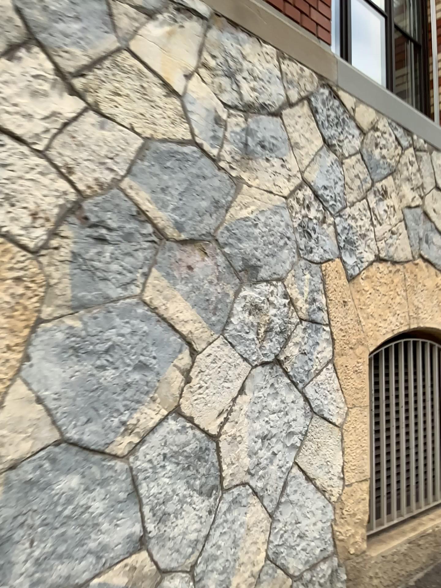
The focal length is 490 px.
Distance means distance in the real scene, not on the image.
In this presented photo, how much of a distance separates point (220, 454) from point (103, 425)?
1.67 ft

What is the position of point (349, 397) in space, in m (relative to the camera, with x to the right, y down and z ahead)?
(0.63, 0.54, 2.41)

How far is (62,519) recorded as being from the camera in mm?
1383

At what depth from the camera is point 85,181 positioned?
1498 mm

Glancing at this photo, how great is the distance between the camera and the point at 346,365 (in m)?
2.41

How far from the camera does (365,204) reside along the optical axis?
2.62m

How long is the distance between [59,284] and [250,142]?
1.04 metres

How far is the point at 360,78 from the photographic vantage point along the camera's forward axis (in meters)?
2.72

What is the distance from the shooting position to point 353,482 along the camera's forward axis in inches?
94.3

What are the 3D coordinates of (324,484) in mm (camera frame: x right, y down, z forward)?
(464, 877, 2188)

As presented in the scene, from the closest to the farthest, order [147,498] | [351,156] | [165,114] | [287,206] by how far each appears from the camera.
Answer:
[147,498], [165,114], [287,206], [351,156]

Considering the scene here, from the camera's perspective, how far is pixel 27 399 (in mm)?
1334

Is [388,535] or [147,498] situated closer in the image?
[147,498]

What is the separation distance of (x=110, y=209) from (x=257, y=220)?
682 mm

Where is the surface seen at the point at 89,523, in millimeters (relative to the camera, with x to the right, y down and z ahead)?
(-381, 691, 1439)

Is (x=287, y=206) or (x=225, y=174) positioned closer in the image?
(x=225, y=174)

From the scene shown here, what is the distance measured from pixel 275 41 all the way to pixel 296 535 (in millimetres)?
2120

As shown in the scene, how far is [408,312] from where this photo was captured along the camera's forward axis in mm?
2791

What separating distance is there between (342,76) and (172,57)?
1190mm

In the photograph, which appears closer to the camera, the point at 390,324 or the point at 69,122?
the point at 69,122

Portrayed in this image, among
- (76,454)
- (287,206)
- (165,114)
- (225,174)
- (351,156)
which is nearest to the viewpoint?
(76,454)

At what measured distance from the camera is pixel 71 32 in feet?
4.89

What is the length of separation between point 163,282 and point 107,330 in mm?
270
